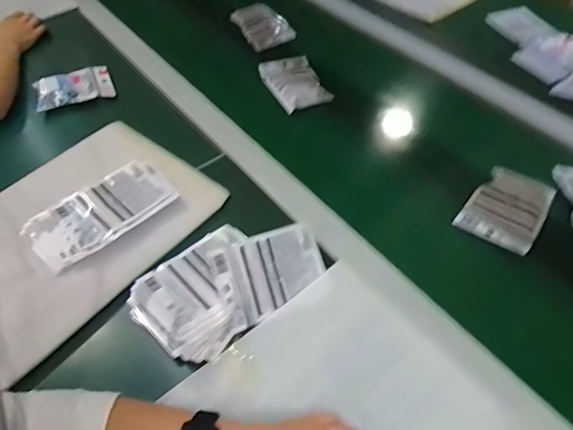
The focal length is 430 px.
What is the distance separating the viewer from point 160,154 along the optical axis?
65.5 cm

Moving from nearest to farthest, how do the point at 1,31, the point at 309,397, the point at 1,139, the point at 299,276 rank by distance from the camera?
the point at 309,397 < the point at 299,276 < the point at 1,139 < the point at 1,31

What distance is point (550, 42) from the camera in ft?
2.915

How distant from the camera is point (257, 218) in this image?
0.672 m

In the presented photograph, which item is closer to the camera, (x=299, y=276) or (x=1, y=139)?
(x=299, y=276)

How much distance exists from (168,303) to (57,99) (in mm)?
451

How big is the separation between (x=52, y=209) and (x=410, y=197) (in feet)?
1.898

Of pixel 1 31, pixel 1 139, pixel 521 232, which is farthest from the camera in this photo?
pixel 1 31

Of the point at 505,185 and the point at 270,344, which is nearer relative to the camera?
the point at 270,344

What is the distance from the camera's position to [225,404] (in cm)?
46.7

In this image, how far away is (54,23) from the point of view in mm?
896

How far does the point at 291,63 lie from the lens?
80.8 cm

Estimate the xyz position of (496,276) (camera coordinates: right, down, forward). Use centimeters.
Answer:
(36.7, 10.7, 77.0)

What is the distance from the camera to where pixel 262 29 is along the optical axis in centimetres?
91.0

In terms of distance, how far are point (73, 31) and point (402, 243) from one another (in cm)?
82.5

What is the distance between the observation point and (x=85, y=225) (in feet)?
1.841

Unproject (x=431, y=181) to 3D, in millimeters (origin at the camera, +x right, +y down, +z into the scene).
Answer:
(255, -59, 766)

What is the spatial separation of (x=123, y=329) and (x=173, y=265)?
0.096 metres

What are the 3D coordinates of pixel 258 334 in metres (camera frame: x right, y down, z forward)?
(-0.032, 0.137, 0.499)

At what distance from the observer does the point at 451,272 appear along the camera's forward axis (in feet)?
2.588

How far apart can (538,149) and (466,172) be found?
0.361 ft

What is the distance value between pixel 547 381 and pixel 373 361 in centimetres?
40.8

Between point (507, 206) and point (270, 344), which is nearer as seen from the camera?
point (270, 344)
